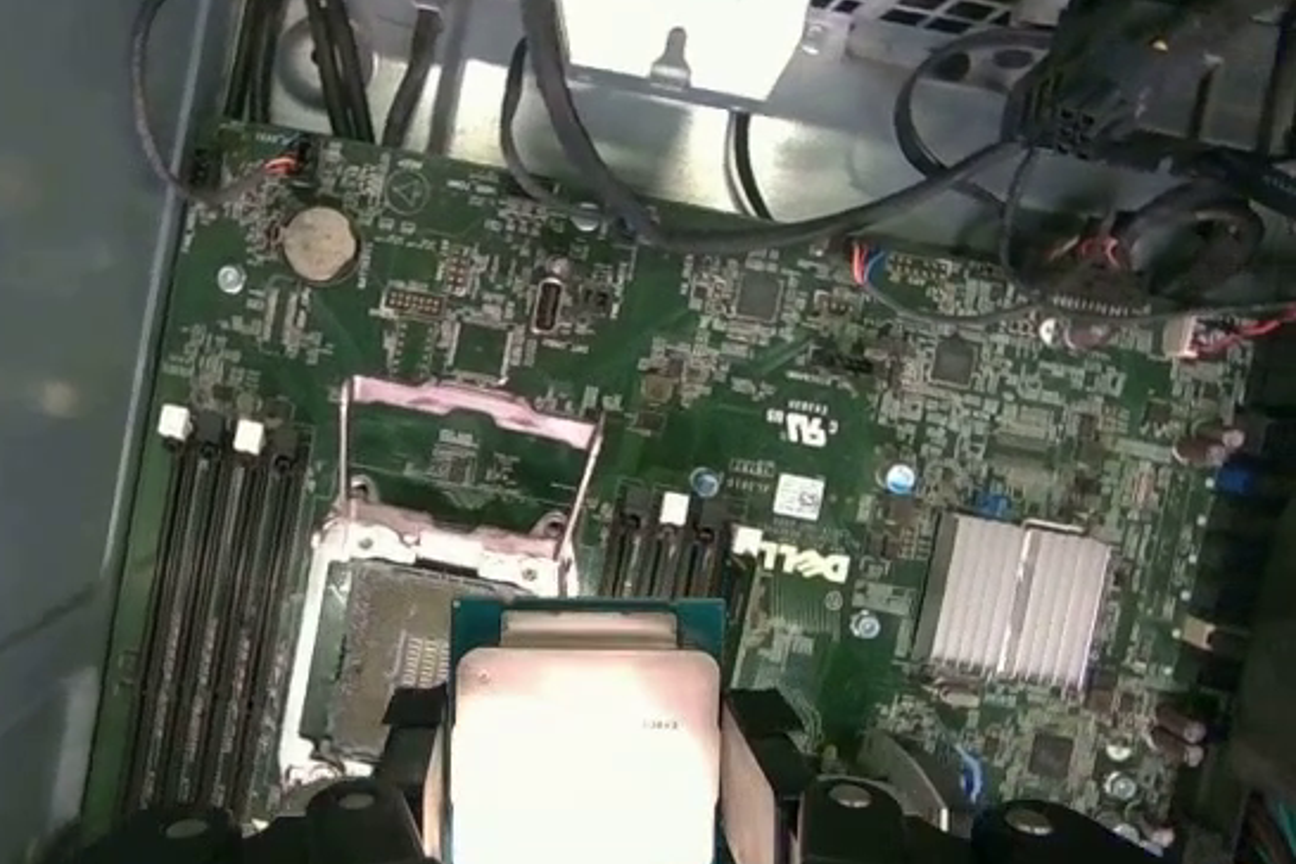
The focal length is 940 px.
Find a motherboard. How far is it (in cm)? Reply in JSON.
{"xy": [945, 521], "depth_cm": 26.6}
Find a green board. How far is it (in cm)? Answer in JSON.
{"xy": [756, 371], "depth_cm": 26.9}
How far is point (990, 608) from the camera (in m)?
0.261
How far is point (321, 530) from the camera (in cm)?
26.6
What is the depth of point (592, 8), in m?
0.183
